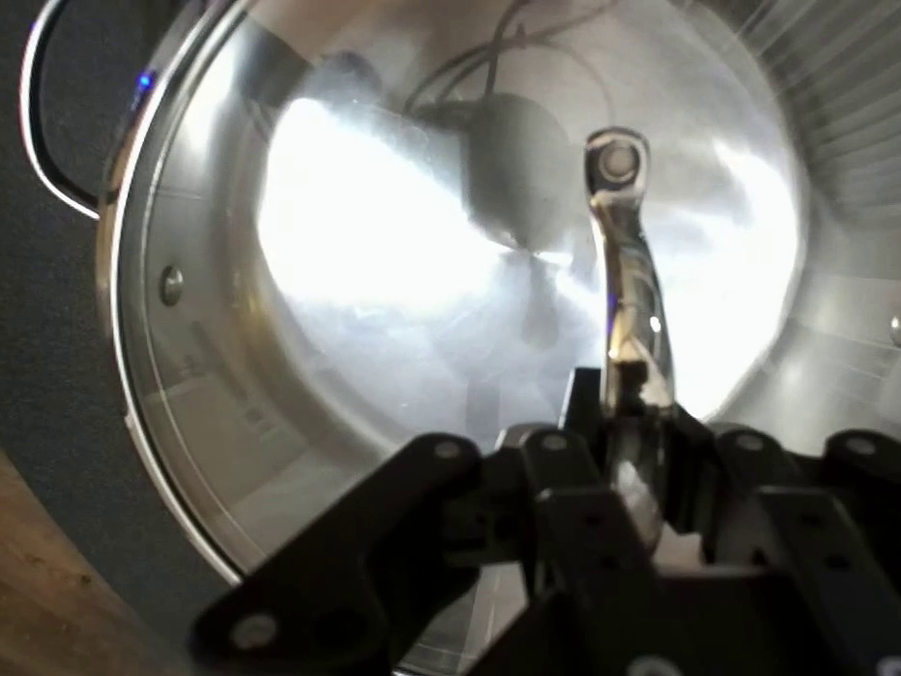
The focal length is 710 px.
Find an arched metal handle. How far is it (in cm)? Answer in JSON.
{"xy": [636, 375], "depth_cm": 15.1}
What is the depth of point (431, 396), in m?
0.328
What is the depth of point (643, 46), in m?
0.273
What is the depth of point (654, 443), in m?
0.150
